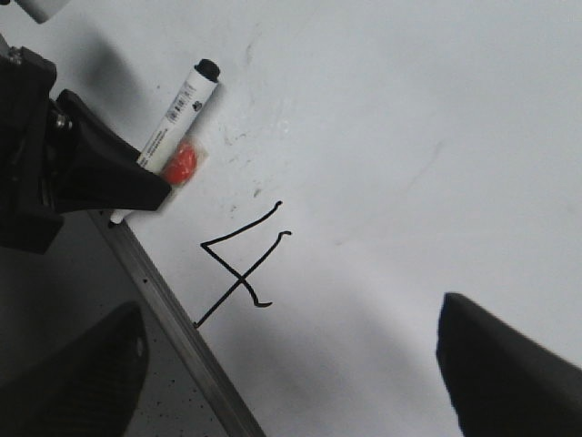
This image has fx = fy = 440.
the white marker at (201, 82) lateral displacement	5.2 centimetres to the left.
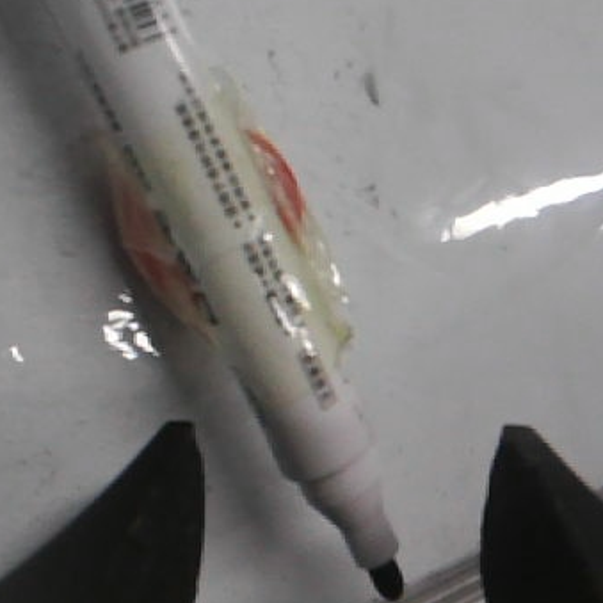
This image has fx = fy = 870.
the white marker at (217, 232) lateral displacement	1.8 centimetres to the left.
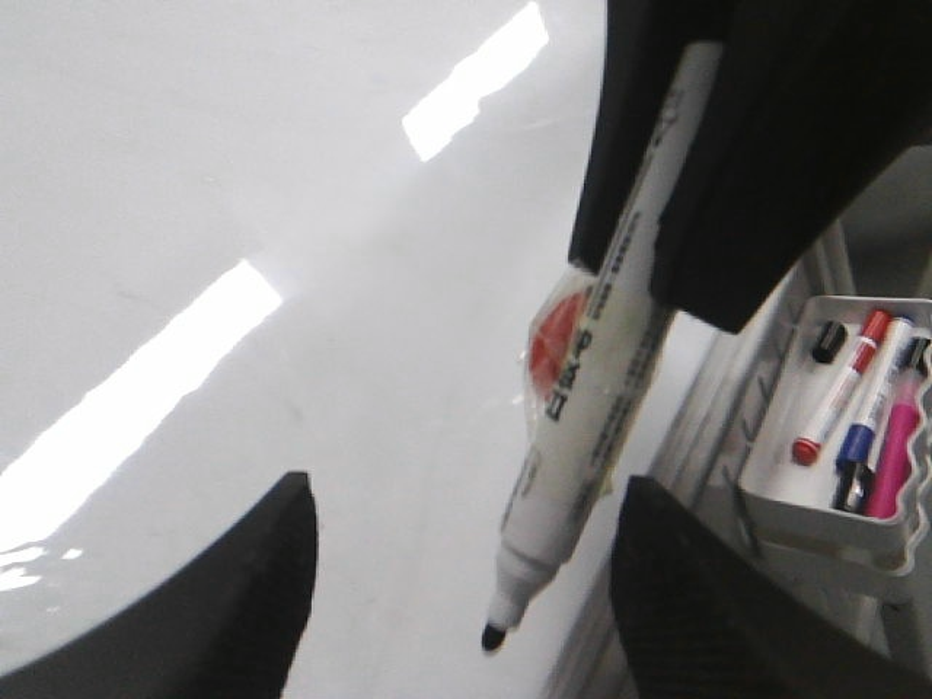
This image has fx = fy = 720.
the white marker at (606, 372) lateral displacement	2.5 centimetres to the right.
